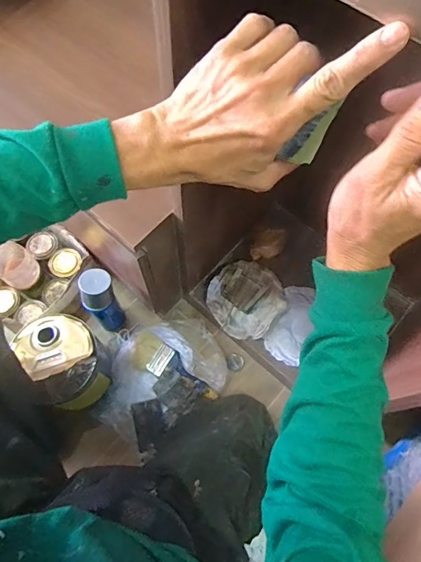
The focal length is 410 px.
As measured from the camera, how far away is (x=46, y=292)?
38.37 inches

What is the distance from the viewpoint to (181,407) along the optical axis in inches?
35.82

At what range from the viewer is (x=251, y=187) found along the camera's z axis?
324 millimetres

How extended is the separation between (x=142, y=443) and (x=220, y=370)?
232 millimetres

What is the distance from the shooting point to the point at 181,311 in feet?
3.346

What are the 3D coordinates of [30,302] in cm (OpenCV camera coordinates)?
(-42.5, 5.0, 97.1)

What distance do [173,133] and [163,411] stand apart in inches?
29.18

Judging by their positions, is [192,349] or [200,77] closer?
[200,77]

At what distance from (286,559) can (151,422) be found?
0.628 metres

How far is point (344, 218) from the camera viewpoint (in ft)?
0.922

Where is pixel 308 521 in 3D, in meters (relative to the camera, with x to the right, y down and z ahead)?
(0.079, 0.194, 0.332)

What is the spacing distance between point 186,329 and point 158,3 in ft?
2.437

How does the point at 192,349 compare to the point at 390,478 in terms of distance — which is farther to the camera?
the point at 192,349

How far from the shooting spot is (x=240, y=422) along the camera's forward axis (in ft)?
2.586

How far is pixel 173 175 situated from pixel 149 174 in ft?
0.058

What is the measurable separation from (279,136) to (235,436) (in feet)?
1.979

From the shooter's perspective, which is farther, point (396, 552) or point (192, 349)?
point (192, 349)

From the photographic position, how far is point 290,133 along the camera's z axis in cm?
27.1

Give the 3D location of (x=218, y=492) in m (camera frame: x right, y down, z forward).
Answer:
(0.013, 0.334, 0.649)

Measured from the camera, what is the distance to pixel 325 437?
0.338 m

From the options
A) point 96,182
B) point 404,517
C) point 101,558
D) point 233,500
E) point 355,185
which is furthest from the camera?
point 404,517

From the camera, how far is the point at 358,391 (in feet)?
1.047

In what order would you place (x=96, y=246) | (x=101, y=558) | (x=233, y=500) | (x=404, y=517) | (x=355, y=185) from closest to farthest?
(x=355, y=185) → (x=101, y=558) → (x=233, y=500) → (x=404, y=517) → (x=96, y=246)
